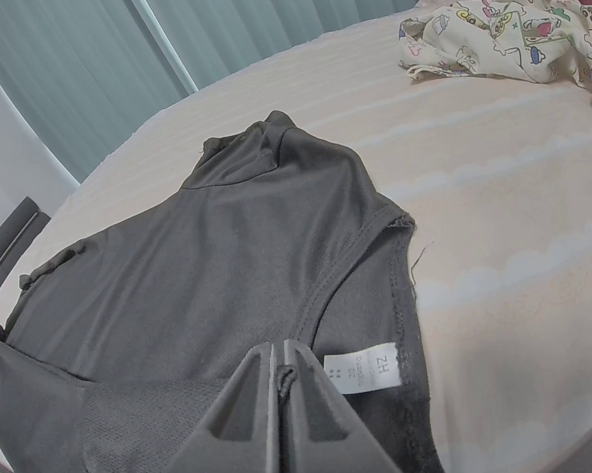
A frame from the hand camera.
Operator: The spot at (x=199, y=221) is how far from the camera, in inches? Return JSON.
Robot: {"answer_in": 8.9}
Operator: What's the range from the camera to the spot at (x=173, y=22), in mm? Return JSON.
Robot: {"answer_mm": 992}
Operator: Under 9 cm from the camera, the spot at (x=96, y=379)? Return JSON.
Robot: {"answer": false}
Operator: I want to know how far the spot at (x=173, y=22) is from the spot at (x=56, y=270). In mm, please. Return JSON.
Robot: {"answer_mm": 1473}
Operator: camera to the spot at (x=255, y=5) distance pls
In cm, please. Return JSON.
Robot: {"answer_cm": 98.0}
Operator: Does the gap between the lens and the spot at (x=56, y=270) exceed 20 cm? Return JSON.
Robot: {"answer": true}
